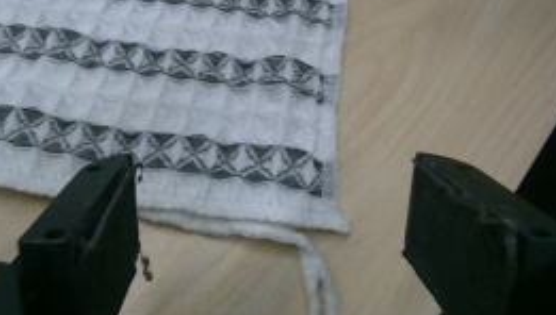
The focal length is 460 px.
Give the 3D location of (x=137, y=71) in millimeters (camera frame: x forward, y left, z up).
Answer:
(147, 46, 28)

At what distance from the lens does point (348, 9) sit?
18.1 cm

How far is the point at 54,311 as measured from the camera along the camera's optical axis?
0.062 metres

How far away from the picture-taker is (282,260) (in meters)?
0.126

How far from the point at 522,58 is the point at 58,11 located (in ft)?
0.560

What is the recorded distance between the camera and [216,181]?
13.1 cm

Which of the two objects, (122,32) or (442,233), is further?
(122,32)

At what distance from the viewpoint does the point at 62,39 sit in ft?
0.491

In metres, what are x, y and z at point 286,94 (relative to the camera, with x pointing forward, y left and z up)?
(0.150, -0.002, 0.020)

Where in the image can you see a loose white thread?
(318, 305)

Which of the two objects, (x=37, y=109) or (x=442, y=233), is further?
(x=37, y=109)

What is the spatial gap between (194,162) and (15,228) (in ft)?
0.171

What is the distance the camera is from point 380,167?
0.146m

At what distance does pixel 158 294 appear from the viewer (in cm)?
11.7

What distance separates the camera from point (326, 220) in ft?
0.433

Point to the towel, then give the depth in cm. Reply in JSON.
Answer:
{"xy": [62, 56], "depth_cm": 14.6}

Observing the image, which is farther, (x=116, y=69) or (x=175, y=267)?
(x=116, y=69)

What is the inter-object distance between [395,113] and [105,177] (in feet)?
0.346
